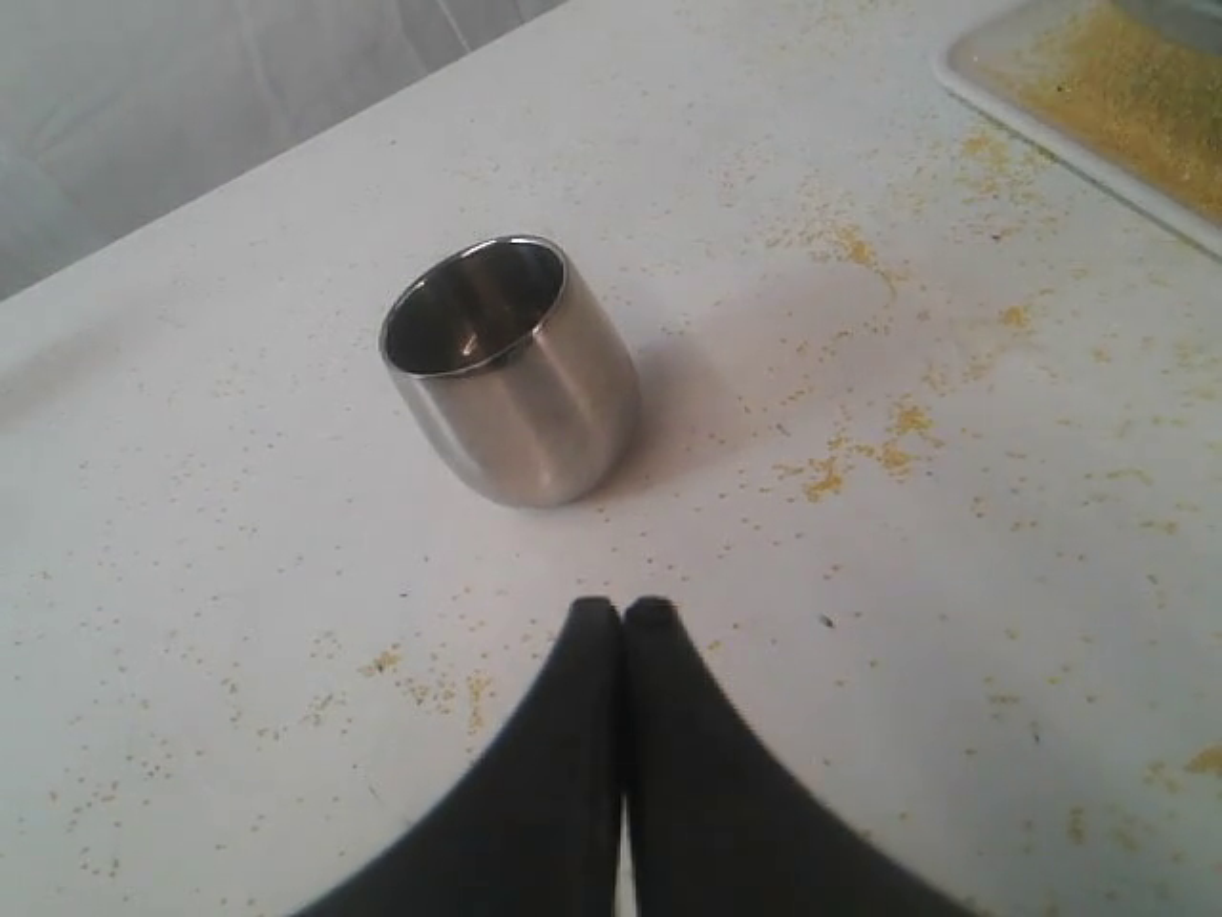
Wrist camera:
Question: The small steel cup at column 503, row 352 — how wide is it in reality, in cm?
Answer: 6.9 cm.

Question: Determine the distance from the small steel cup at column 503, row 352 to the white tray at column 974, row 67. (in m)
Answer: 0.281 m.

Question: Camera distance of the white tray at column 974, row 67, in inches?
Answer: 16.7 in.

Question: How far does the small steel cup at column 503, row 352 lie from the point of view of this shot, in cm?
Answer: 27.6 cm.

